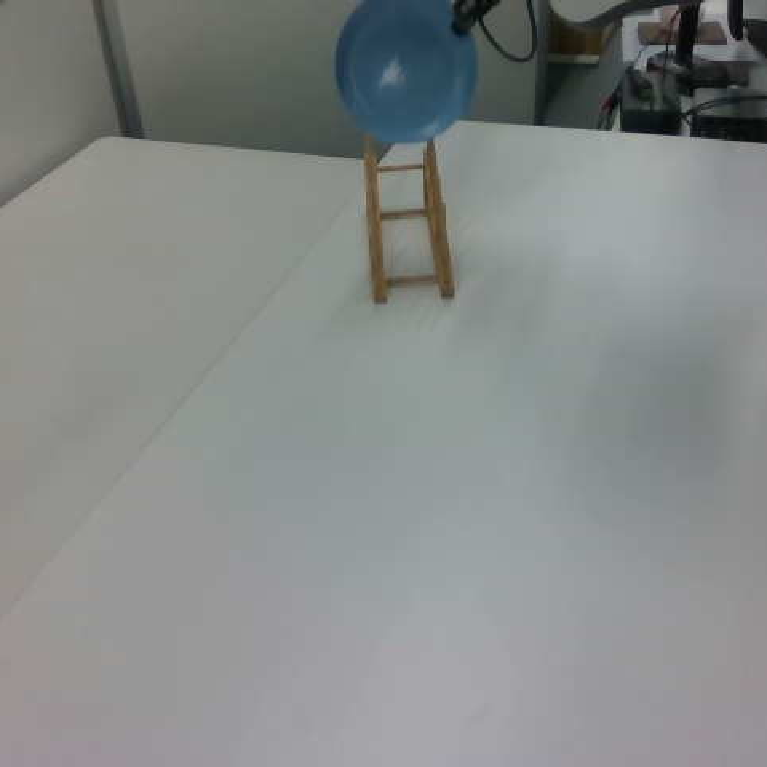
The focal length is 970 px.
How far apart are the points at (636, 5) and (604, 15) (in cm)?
3.5
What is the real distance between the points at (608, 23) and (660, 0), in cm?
6.6
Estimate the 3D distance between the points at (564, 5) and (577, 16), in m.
0.018
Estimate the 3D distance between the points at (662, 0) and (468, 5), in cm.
30.1
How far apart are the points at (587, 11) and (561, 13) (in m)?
0.030
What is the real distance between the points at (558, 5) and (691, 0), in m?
0.137
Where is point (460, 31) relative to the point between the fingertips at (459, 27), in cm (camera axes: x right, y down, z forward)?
0.0, 1.1, -2.0
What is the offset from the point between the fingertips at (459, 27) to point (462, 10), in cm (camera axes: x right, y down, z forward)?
-0.7, 1.7, -10.7
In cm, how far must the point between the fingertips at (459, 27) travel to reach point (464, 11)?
10.9
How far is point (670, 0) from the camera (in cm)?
96.6
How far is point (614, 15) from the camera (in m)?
1.009
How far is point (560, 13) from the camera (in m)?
1.034
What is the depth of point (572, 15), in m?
1.024
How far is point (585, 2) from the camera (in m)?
1.005
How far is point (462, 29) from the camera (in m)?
1.295
